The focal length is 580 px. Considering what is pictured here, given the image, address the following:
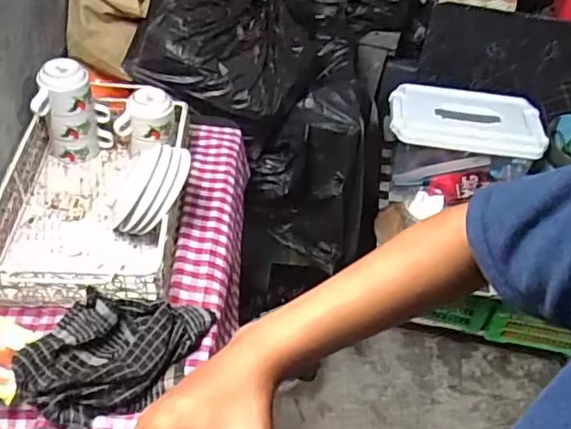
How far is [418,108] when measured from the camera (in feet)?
5.160

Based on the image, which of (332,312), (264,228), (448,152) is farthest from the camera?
(448,152)

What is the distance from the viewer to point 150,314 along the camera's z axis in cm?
78.0

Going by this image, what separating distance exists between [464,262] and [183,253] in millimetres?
538

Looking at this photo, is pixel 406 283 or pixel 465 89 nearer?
pixel 406 283

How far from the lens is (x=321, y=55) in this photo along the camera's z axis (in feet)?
4.788

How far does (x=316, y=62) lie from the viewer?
1.440 meters

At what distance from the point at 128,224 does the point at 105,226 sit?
7.2 centimetres

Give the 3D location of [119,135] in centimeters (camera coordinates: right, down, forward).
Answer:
(-30.1, -14.3, 105.9)

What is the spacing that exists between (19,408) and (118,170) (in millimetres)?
448

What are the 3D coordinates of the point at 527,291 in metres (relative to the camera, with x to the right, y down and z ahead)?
(0.170, 0.054, 0.411)

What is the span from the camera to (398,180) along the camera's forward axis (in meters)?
1.611

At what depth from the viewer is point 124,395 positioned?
72.2cm

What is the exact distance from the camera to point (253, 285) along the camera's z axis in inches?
60.87

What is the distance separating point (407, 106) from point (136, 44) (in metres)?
0.727

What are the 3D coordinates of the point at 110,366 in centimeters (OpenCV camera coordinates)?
(-21.5, 18.6, 71.6)

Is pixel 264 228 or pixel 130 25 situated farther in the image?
pixel 264 228

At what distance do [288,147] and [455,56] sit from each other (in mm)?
715

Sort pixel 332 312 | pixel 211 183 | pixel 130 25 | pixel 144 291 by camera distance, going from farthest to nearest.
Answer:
pixel 130 25 → pixel 211 183 → pixel 144 291 → pixel 332 312

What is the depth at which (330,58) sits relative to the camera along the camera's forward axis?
147.2cm

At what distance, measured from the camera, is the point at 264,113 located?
121.6 cm

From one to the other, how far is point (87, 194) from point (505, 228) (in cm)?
77.4

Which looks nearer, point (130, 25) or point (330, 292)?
point (330, 292)
